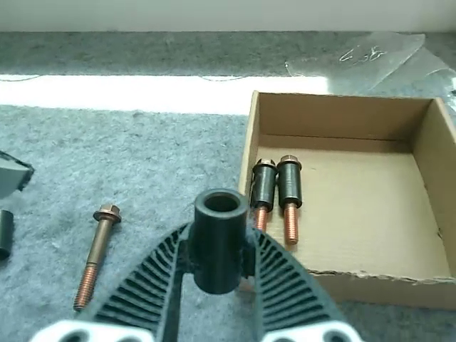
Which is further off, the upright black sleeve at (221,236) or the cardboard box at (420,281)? cardboard box
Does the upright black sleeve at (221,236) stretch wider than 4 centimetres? No.
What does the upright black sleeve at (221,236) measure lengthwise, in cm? 3.7
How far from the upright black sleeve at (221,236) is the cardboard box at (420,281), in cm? 12.7
